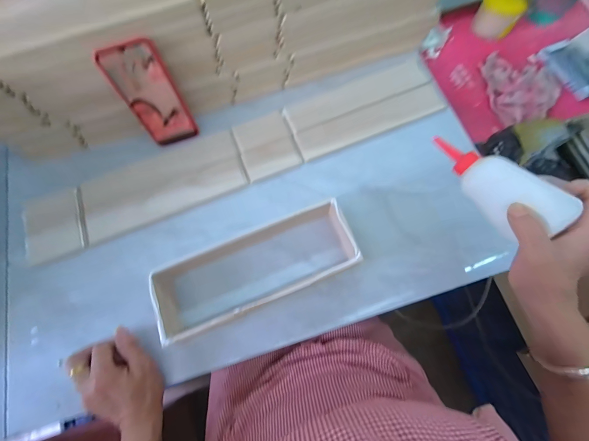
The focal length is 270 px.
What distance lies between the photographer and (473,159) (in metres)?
0.31

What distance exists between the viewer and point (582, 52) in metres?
0.51

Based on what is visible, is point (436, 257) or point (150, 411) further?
point (436, 257)

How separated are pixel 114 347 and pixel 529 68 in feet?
2.79

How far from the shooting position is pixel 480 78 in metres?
0.52

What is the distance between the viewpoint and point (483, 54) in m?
0.53

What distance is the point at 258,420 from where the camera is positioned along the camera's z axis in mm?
382

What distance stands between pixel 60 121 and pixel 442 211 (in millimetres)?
628

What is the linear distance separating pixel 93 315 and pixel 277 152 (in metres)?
0.39

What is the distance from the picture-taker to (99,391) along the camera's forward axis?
0.33m

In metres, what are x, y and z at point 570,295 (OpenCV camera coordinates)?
(0.272, 0.074, 0.265)

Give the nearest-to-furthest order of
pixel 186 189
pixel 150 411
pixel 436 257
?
pixel 150 411
pixel 436 257
pixel 186 189

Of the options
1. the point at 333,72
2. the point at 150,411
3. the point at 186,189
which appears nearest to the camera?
the point at 150,411

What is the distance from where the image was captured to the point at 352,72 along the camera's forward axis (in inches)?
20.05

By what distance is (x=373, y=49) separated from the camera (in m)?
0.48

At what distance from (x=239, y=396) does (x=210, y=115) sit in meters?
0.47

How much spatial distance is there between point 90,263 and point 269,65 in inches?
17.38

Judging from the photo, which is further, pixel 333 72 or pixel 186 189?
pixel 333 72

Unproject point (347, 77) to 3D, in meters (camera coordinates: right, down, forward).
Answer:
(0.103, -0.275, 0.515)

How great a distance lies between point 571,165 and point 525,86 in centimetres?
15.9

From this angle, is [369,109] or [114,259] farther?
[369,109]

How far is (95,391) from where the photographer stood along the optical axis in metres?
0.33

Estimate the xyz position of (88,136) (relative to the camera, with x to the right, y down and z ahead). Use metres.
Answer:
(-0.368, -0.151, 0.480)
